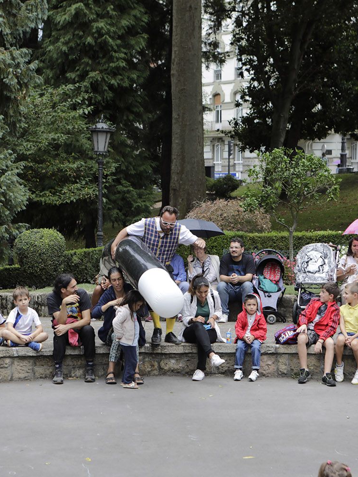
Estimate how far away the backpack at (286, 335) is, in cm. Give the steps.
Endpoints: (274, 334), (298, 334)
True span ≈ 30.4 cm
Span in pixels = 298 - 274 = 24 px
Focal length ≈ 760 px
Distance from the camera = focal length × true span / span in pixels = 760 × 30.4 / 24 = 962.7 cm
